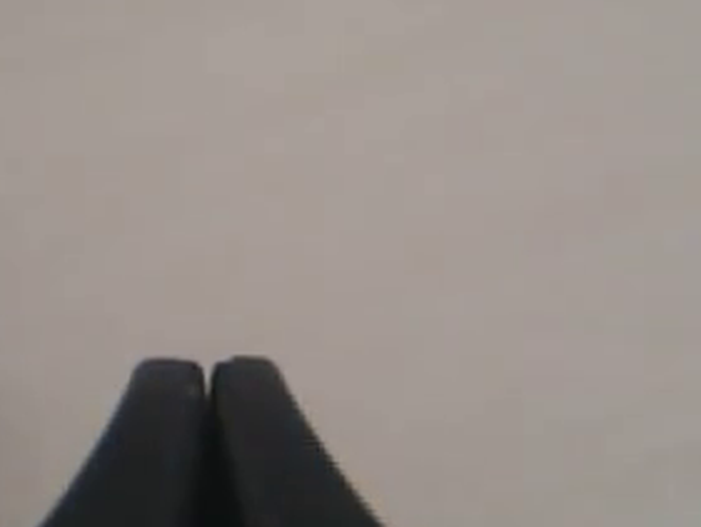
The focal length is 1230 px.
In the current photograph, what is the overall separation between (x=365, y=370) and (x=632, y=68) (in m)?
0.14

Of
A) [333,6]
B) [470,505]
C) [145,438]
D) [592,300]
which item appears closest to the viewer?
[145,438]

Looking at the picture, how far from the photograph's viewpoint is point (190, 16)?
1.644 ft

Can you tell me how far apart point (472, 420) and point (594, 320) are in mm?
44

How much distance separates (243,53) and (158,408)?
0.38 meters

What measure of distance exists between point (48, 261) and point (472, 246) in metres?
0.14

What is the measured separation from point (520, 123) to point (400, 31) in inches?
2.90

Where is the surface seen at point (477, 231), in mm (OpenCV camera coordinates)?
(38, -10, 378)

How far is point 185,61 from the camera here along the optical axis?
479mm

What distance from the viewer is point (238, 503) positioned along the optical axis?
3.65 inches

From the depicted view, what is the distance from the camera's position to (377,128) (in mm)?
422

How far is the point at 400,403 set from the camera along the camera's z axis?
34.1cm

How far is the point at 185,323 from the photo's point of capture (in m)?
0.38

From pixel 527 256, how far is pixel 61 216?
16.7 cm

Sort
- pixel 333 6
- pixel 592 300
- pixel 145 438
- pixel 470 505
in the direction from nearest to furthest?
pixel 145 438
pixel 470 505
pixel 592 300
pixel 333 6

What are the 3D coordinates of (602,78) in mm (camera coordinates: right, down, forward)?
(82, -61, 411)

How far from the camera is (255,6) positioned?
0.49 m

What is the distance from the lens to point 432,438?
332 millimetres

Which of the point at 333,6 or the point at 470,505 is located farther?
the point at 333,6

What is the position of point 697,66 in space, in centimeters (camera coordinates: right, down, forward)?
(11.0, -6.4, 40.5)

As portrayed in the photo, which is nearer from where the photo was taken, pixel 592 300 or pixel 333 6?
pixel 592 300

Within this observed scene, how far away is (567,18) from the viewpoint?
17.25 inches
